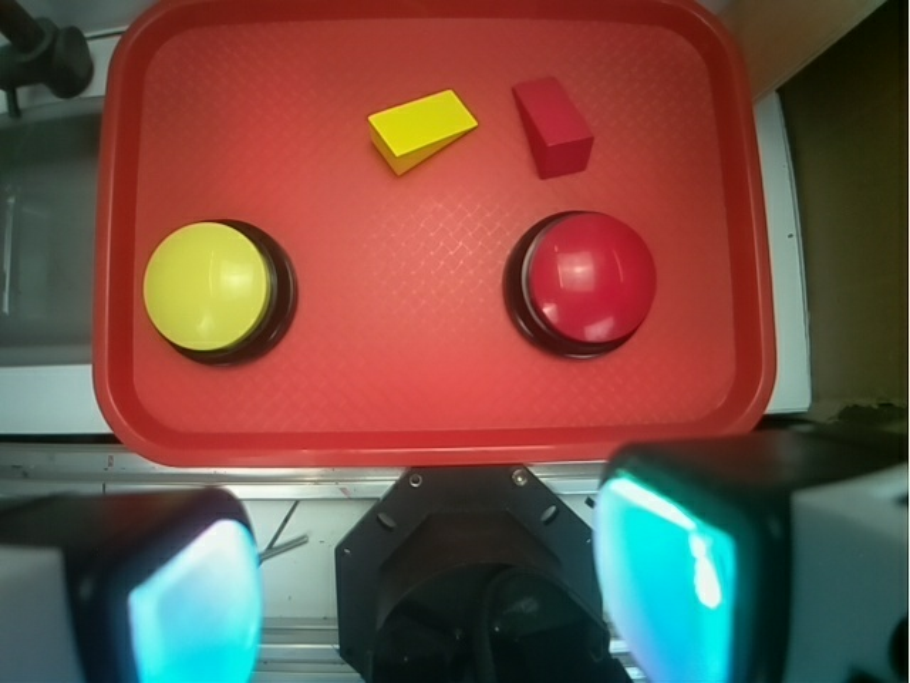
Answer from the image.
The red wedge block located at (552, 128) is approximately 3.4 cm in width.
The width across the small yellow block located at (423, 128) works out to 3.4 cm.
The actual distance between the red domed button located at (585, 282) and the small yellow block located at (423, 128) is close to 12.9 cm.
